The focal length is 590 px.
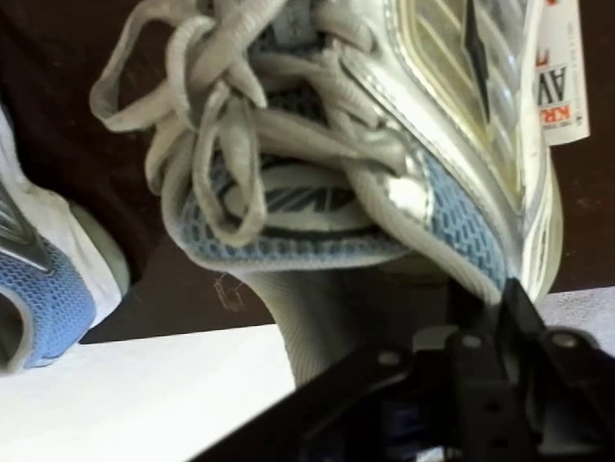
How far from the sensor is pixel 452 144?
0.465 feet

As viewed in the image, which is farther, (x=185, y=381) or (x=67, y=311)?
(x=185, y=381)

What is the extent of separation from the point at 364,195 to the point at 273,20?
0.043m

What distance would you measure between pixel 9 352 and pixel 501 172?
1.195 ft

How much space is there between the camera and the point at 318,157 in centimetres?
13.4

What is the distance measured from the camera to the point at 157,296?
18.48 inches

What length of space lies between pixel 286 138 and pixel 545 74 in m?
0.175

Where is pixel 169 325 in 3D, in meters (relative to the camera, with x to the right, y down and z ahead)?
(-0.109, 0.076, 0.485)

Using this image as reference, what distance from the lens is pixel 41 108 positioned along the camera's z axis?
1.324 ft

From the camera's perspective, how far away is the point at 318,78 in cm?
13.2

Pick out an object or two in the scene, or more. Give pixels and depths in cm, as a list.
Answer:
- matching running shoe (19, 217): 39.1 cm

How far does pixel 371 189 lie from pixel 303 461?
63 mm

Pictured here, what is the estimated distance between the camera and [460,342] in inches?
4.88

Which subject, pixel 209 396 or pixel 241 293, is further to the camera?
pixel 209 396

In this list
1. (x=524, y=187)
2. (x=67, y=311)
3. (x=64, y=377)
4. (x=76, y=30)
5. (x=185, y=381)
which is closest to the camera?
(x=524, y=187)

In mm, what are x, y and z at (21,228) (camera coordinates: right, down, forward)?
(-174, -1, 388)

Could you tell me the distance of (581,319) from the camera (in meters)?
1.333

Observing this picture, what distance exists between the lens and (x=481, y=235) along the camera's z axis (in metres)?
0.145
